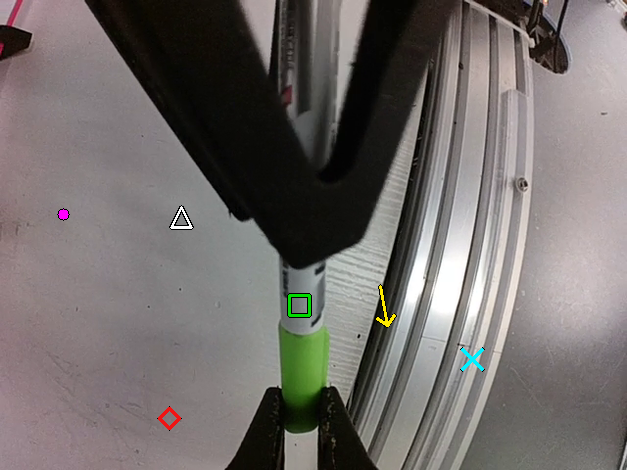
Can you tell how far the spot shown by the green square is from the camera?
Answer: Relative to the camera, the spot shown by the green square sits at a depth of 0.067m.
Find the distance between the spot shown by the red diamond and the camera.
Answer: From the viewpoint of this photo, the spot shown by the red diamond is 0.173m away.
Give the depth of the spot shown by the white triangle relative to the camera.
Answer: The picture puts the spot shown by the white triangle at a depth of 0.189m.
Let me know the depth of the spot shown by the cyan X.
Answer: The depth at the spot shown by the cyan X is 0.191m.
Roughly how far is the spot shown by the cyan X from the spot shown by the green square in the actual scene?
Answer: The 3D distance between the spot shown by the cyan X and the spot shown by the green square comes to 0.182m.
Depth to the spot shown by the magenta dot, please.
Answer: The spot shown by the magenta dot is at a depth of 0.178m.
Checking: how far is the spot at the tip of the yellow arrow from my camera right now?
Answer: The depth at the spot at the tip of the yellow arrow is 0.194m.
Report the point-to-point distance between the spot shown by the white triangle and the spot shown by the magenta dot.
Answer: The estimated distance from the spot shown by the magenta dot to the spot shown by the white triangle is 0.085m.
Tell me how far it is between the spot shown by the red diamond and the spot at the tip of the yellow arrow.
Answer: The straight-line distance between the spot shown by the red diamond and the spot at the tip of the yellow arrow is 0.148m.
